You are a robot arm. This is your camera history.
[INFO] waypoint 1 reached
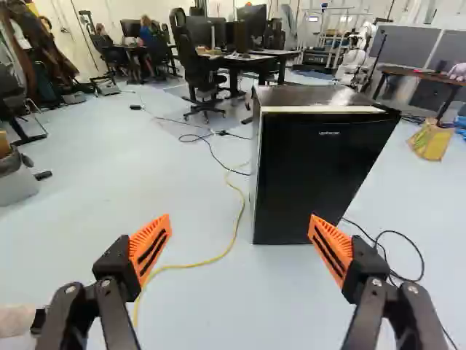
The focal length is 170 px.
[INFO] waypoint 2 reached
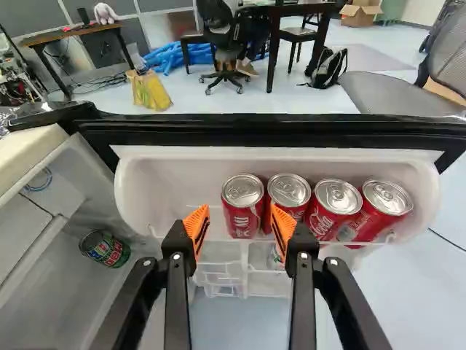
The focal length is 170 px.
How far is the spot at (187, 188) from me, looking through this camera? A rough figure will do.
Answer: 1 foot
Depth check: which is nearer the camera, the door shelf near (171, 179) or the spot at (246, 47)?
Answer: The door shelf near (171, 179)
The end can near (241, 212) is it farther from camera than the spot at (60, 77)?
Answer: No
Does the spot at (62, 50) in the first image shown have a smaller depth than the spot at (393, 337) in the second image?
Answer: No
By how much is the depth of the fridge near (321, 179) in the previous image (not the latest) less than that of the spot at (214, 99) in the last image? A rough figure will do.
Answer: 4 feet
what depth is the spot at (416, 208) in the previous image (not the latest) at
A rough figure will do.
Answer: 4 feet
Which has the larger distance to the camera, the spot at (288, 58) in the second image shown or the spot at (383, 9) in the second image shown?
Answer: The spot at (383, 9) in the second image shown
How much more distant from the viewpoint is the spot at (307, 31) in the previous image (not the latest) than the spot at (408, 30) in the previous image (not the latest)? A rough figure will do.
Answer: 10 feet
